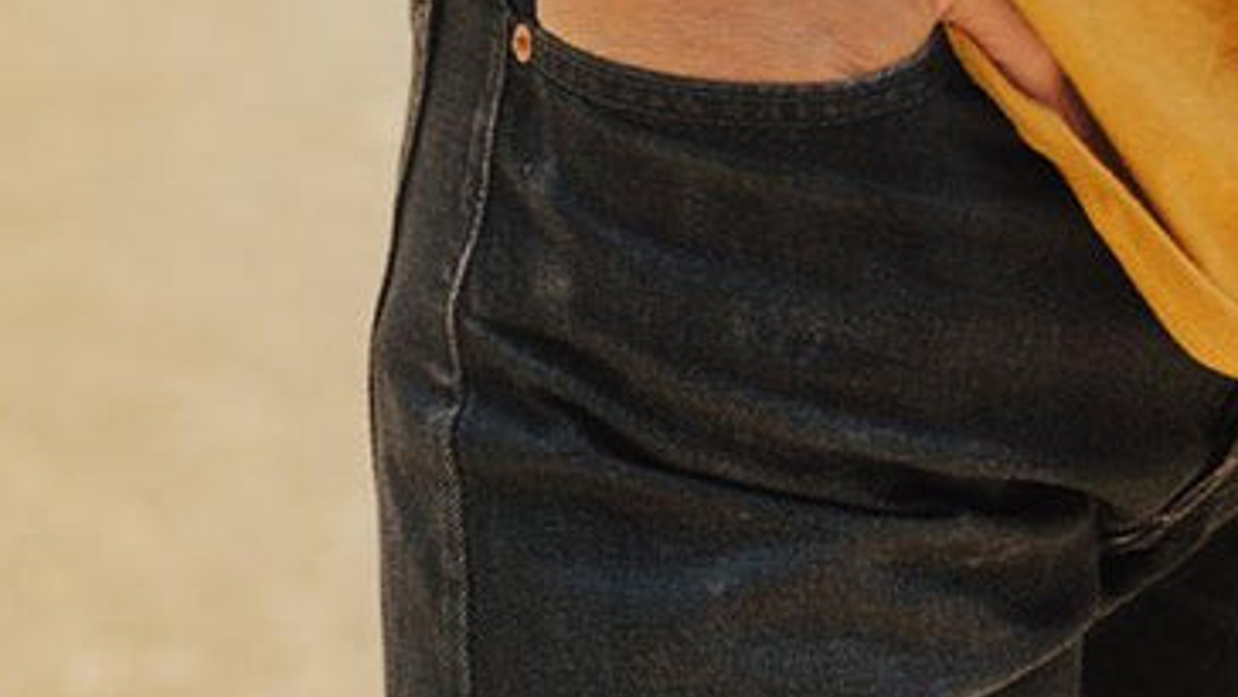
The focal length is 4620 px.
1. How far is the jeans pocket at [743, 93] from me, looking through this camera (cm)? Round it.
117
